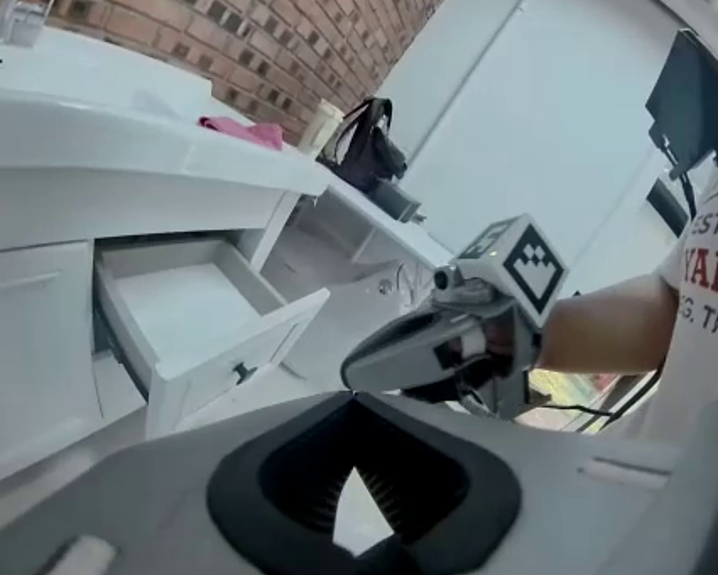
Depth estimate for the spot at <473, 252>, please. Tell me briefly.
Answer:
Maybe 210 millimeters.
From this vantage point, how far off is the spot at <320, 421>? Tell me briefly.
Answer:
82 millimeters from the camera.
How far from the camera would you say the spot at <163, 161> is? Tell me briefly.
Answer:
Depth: 204 millimeters.
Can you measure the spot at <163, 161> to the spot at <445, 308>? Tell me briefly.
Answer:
It comes to 311 millimeters.
